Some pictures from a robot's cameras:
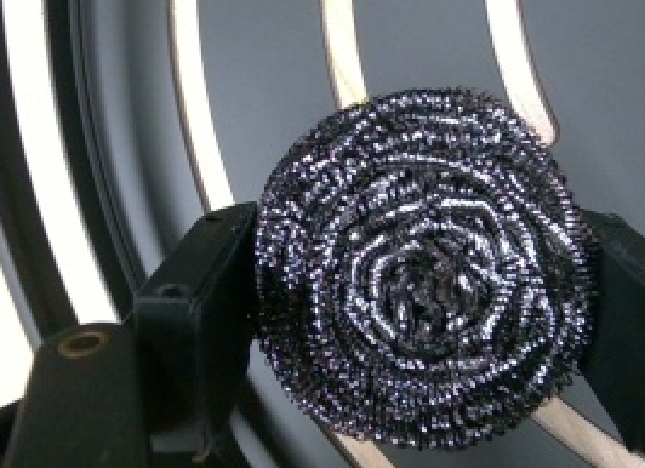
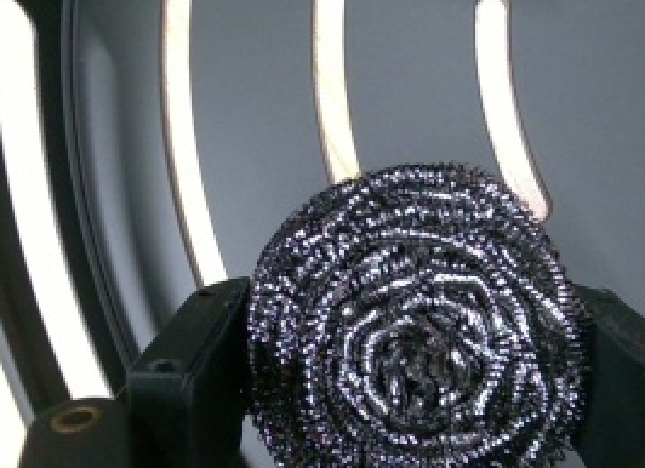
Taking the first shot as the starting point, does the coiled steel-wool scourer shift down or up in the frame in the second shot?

down

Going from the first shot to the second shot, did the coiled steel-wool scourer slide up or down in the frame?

down

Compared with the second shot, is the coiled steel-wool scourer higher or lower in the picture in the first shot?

higher

